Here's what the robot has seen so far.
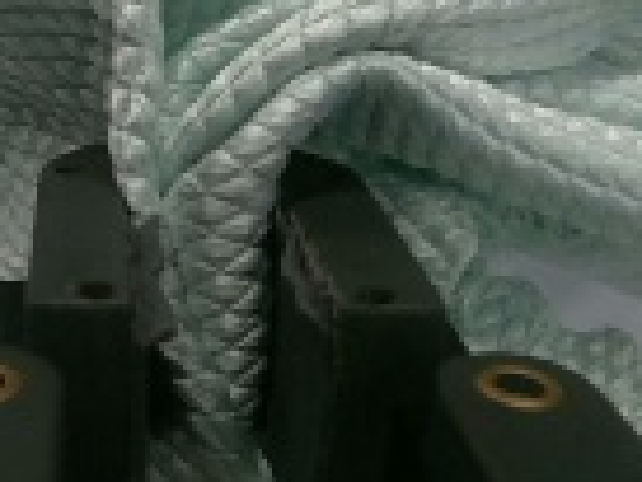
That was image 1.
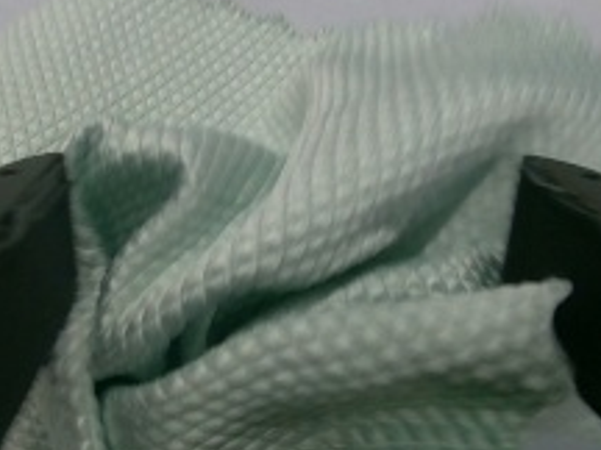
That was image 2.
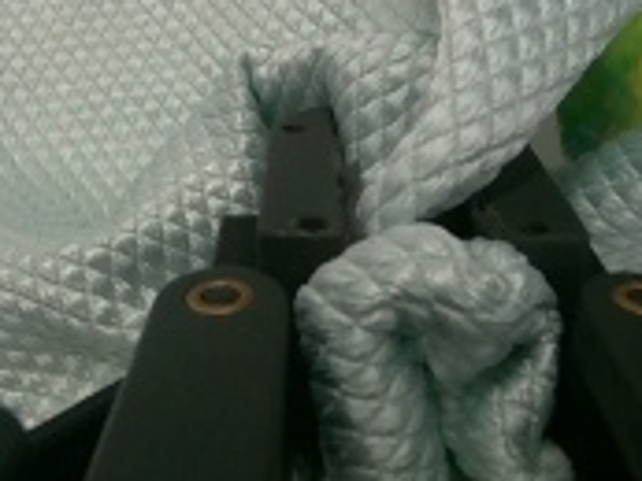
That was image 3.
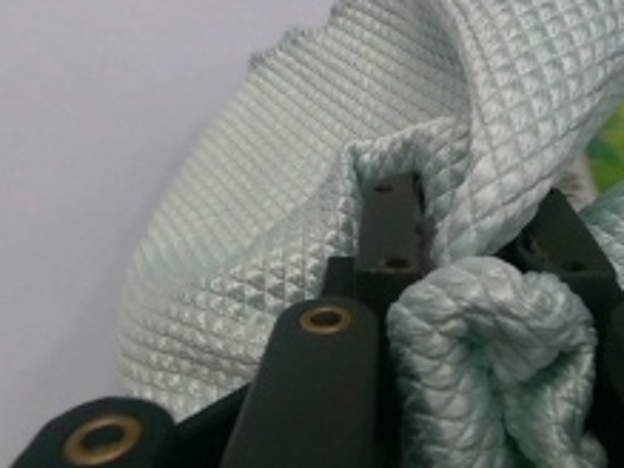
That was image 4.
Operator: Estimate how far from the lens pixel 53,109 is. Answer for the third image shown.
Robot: 12.0 cm
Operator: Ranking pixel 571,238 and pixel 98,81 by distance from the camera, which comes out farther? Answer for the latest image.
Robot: pixel 98,81
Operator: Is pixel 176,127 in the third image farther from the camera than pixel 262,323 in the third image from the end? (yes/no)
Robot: yes
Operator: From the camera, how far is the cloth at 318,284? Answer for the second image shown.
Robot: 10.3 cm
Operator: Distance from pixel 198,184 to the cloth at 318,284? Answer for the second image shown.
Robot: 2.7 cm
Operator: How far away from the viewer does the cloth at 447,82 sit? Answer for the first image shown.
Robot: 11.4 cm
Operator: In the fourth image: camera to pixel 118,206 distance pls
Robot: 18.3 cm
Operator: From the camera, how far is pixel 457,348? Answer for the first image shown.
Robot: 8.5 cm
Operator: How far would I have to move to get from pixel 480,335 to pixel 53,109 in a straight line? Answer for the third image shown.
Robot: 7.7 cm
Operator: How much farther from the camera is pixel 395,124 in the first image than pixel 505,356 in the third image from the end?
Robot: 3.1 cm
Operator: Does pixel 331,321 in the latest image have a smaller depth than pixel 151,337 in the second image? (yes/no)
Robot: yes
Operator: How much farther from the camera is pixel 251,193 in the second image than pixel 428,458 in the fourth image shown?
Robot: 3.6 cm
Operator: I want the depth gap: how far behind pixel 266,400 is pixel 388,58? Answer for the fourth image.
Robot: 7.2 cm
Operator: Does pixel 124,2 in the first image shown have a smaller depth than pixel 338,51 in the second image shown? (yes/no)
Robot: yes
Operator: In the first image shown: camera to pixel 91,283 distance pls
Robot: 8.3 cm
